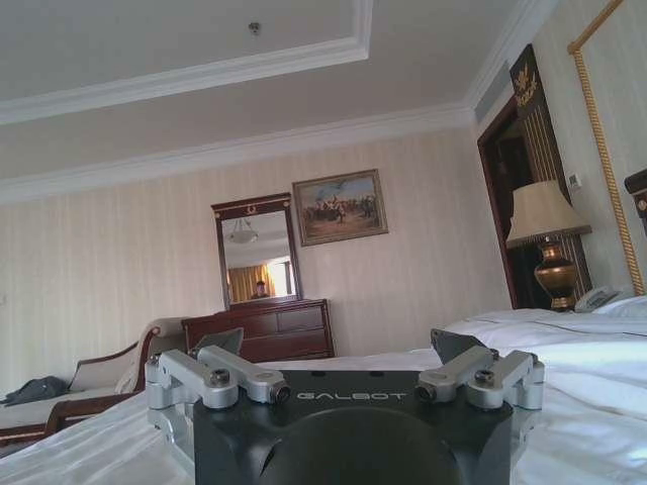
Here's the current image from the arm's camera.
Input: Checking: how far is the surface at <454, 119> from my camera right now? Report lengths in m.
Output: 3.56 meters
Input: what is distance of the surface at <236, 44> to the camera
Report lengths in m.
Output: 2.55 meters
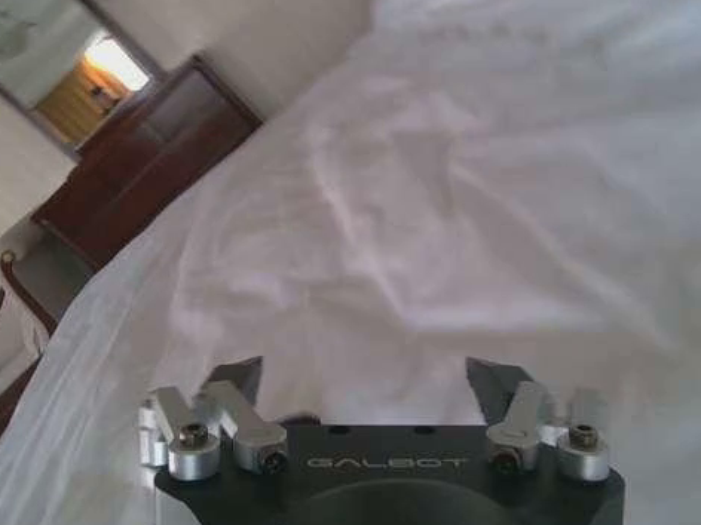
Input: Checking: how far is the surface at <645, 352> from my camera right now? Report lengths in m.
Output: 0.25 meters
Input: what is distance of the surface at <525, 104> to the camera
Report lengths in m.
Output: 0.47 meters
